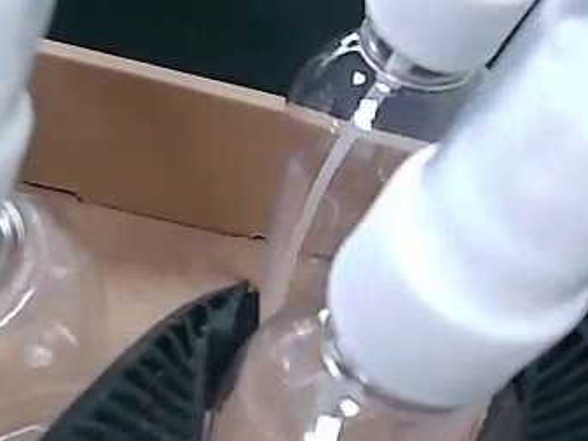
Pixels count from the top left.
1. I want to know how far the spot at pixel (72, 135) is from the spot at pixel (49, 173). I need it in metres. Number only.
0.020
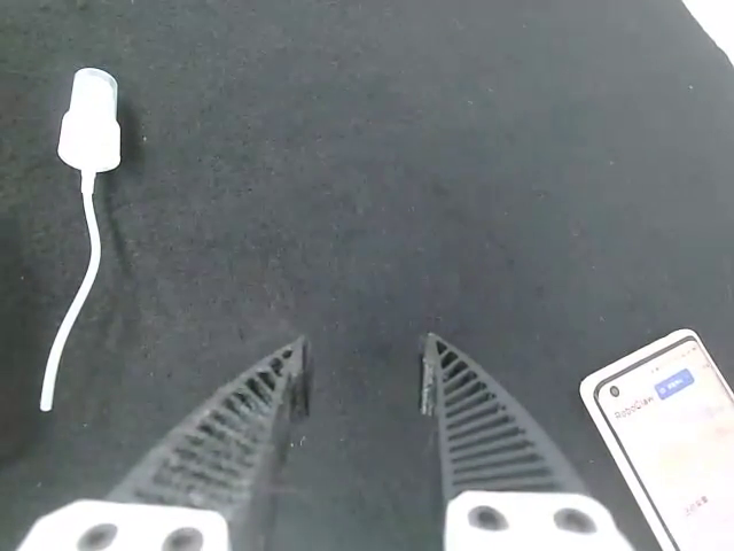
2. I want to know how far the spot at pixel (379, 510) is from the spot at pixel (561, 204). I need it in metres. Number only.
0.168
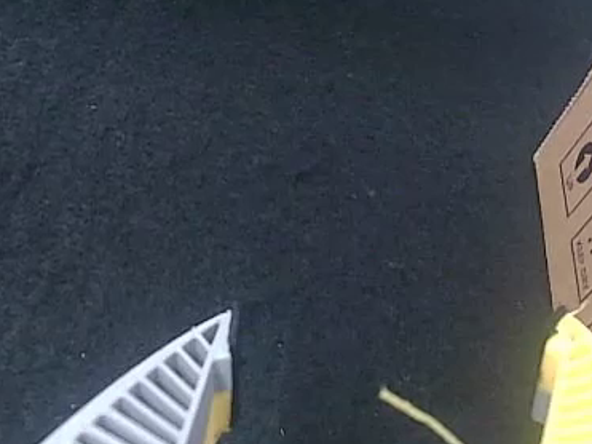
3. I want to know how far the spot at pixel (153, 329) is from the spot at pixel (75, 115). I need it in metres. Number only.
0.083
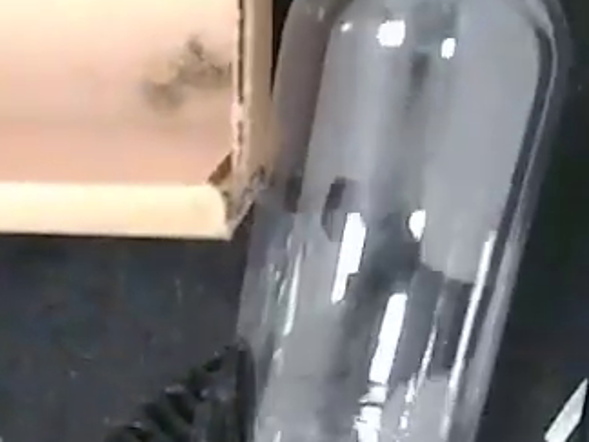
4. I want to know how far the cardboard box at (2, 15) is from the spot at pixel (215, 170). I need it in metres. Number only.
0.062
